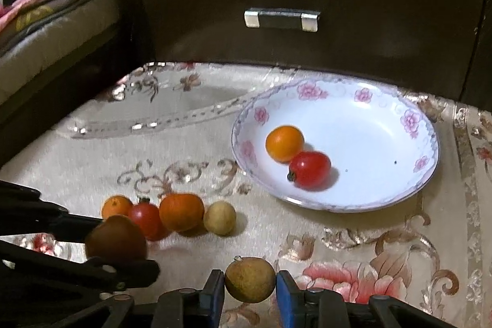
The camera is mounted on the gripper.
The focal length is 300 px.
Please tell me the depth of the tan round fruit at <250, 278> as seen from the camera. No need to be exact. The tan round fruit at <250, 278> sits 5 inches from the camera.
which of the red tomato at <310, 167> and the white flowered plate does the camera see from farther away Of the red tomato at <310, 167> and the white flowered plate, the more remote from the camera is the white flowered plate.
Does the red tomato at <310, 167> measure wider than 0.5 inches across? (yes/no) Yes
The white flowered plate at <380, 145> and the red tomato at <310, 167>: distance? No need to be exact. The distance separating the white flowered plate at <380, 145> and the red tomato at <310, 167> is roughly 3 inches.
